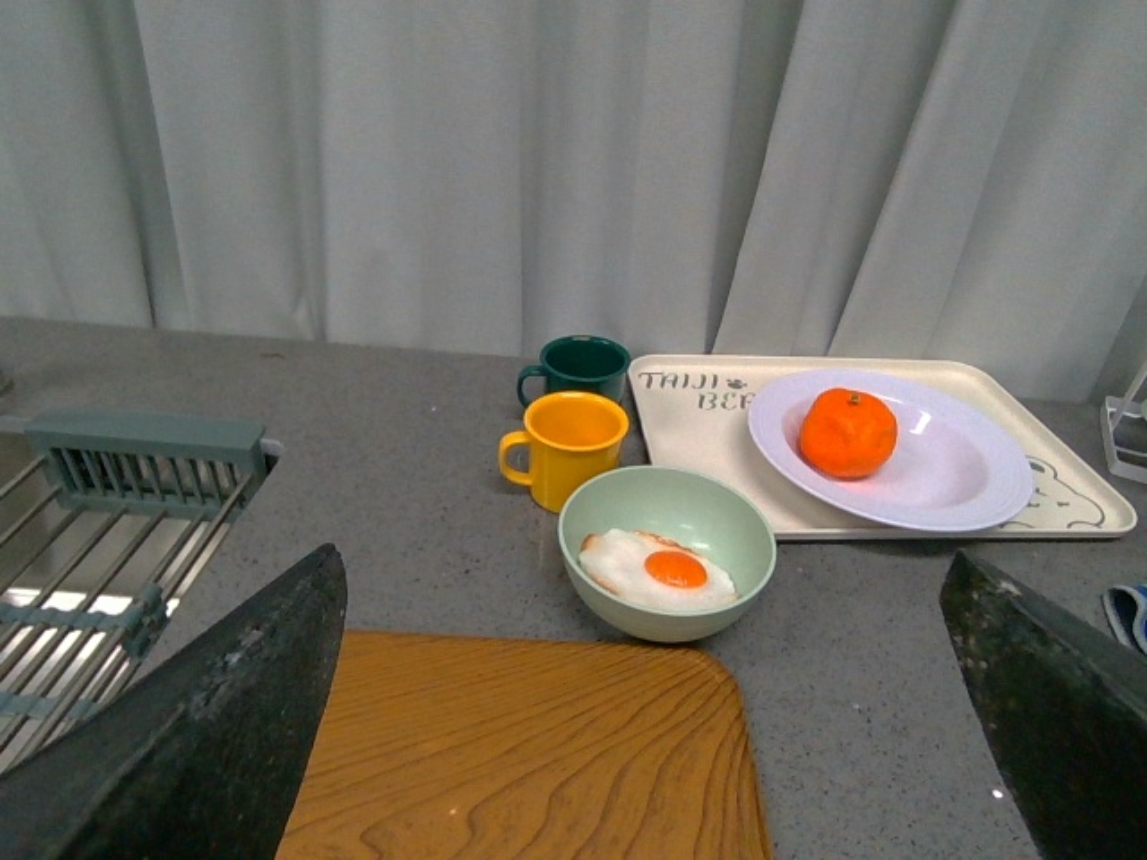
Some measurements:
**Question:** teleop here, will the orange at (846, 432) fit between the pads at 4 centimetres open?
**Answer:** No.

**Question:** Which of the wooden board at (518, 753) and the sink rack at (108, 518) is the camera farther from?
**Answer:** The sink rack.

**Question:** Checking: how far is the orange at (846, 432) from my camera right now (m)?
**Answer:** 0.567 metres.

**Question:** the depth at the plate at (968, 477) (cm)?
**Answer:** 60.6 centimetres.

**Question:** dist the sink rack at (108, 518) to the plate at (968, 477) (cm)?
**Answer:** 73.9 centimetres.

